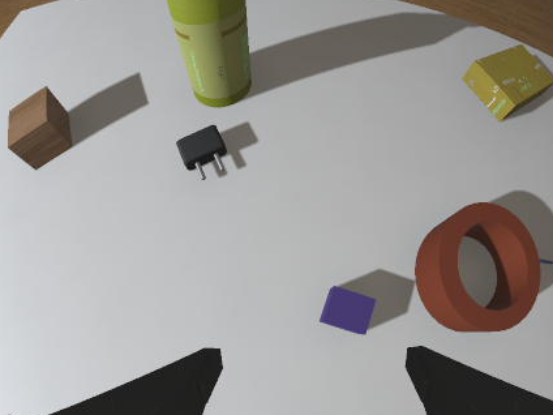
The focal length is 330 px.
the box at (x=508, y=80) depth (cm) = 32.4
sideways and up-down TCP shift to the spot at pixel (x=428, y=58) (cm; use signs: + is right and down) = (+14.9, -21.6)
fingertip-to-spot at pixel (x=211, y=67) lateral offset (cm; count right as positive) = -8.9
